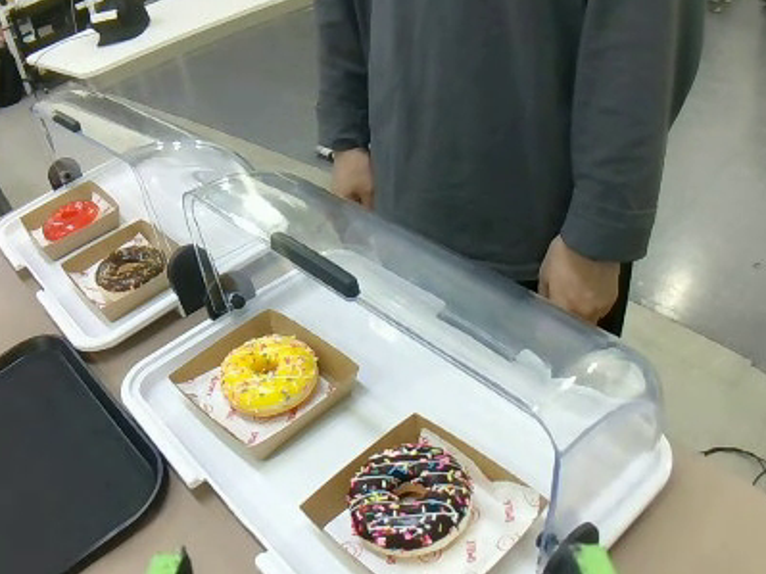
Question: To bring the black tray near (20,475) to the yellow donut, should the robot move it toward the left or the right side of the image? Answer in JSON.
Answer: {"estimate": "right"}

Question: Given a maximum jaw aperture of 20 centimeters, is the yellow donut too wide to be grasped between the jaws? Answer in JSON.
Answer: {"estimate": false}

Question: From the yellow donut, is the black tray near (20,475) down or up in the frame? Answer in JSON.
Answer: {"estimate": "down"}

